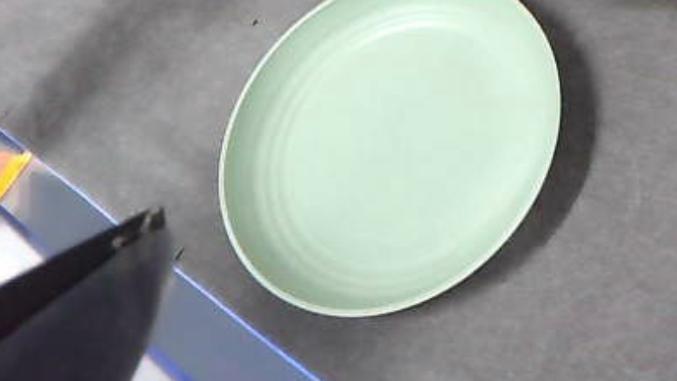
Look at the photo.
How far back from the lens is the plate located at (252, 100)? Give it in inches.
Somewhere near 17.9 in.
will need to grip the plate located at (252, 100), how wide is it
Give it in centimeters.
The plate located at (252, 100): about 19.6 cm.
